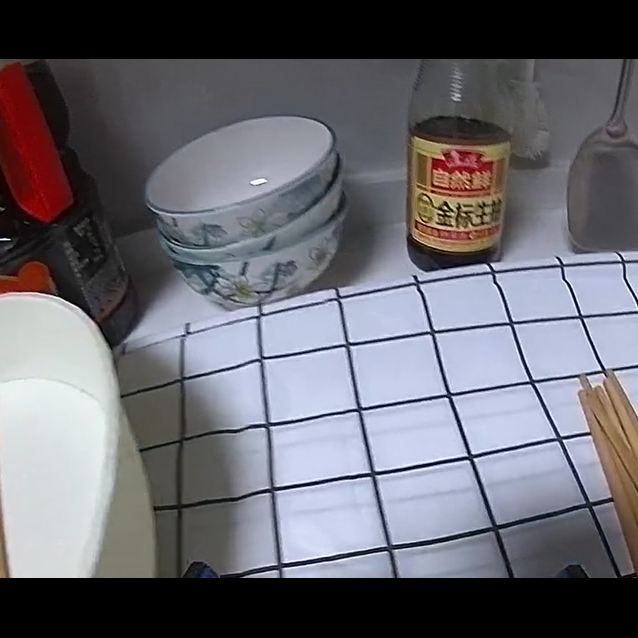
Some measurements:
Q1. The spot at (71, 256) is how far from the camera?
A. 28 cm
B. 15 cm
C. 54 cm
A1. A. 28 cm

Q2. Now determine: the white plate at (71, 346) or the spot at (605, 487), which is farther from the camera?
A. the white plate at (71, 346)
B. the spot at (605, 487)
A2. A. the white plate at (71, 346)

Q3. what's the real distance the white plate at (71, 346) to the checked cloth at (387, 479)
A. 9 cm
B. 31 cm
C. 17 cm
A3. C. 17 cm

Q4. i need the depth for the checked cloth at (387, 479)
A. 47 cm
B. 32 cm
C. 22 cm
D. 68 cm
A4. C. 22 cm

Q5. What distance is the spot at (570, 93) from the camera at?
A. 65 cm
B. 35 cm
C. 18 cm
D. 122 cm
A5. B. 35 cm

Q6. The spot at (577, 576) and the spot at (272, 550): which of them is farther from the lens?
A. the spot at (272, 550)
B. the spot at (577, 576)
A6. A. the spot at (272, 550)

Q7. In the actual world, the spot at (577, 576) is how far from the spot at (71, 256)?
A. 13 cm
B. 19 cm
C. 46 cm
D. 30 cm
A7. D. 30 cm

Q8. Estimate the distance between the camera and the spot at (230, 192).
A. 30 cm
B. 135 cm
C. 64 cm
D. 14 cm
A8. A. 30 cm

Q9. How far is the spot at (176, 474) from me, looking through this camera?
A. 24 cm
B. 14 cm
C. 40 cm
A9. A. 24 cm

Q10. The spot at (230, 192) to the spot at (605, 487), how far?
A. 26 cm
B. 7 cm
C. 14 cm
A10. A. 26 cm

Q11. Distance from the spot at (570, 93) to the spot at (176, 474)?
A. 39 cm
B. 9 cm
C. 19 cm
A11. A. 39 cm

